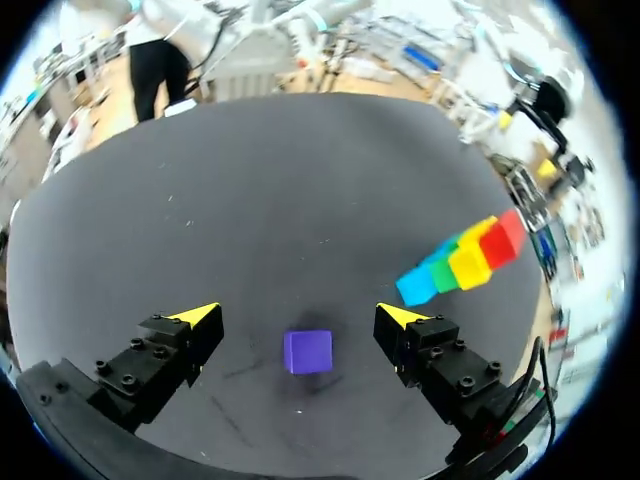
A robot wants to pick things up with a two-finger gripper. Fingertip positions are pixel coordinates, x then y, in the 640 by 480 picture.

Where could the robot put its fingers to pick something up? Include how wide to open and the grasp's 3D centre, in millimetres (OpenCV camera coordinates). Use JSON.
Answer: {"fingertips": [[271, 349], [335, 347]], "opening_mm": 50, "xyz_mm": [-2, 88, 143]}

